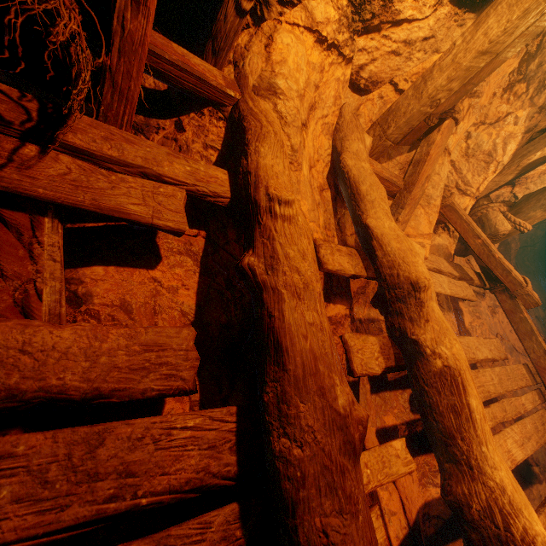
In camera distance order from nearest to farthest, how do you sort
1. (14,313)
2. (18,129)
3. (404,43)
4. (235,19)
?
(14,313)
(18,129)
(235,19)
(404,43)

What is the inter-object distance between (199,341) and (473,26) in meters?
2.96

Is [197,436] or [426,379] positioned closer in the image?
[197,436]

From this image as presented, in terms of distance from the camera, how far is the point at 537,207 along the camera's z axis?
348 centimetres

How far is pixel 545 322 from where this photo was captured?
6.04 m

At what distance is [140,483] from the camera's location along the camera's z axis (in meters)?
0.80

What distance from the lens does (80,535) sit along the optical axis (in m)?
0.83

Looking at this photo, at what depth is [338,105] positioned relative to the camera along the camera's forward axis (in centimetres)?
257

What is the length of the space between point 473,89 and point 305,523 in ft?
11.4

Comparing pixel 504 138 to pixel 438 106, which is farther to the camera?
pixel 504 138

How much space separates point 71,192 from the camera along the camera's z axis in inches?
41.6

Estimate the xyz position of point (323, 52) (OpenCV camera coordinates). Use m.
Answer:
(0.39, -1.71, 2.11)

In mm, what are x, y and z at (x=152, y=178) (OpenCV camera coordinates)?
(-594, -464, 1344)

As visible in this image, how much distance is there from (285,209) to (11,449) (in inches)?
46.8

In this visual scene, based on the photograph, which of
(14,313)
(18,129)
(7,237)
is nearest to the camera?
(14,313)

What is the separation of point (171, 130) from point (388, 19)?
6.32 ft

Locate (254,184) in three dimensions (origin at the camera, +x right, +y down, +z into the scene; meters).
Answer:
(-0.10, -0.46, 1.43)

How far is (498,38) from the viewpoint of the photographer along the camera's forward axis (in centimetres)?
193

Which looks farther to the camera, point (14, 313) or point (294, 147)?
point (294, 147)

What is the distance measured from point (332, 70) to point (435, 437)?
8.98 feet

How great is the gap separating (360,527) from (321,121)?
105 inches

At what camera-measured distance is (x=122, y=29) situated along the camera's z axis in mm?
1284

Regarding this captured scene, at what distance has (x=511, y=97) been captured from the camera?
2854 mm
